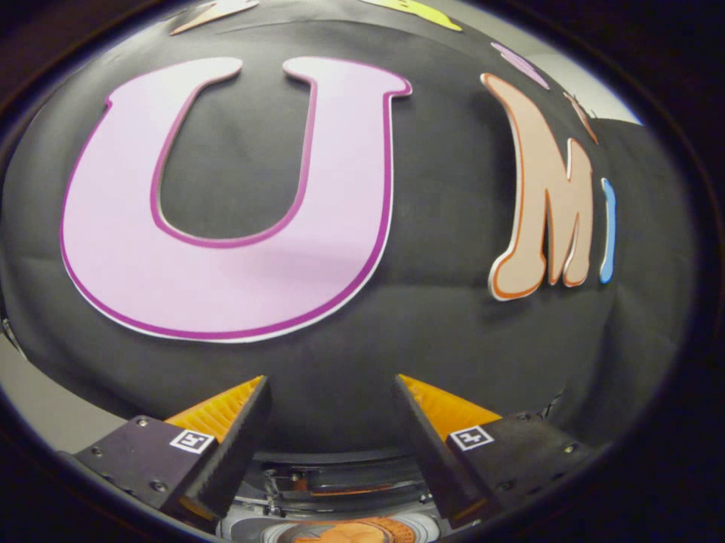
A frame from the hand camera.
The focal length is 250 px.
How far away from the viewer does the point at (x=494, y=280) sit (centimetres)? 19.1 cm
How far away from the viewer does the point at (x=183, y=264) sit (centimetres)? 12.3 cm
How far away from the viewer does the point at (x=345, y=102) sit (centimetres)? 14.9 cm
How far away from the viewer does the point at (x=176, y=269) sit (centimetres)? 12.1 cm
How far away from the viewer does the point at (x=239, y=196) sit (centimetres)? 13.5 cm
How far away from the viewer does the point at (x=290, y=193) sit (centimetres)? 14.5 cm
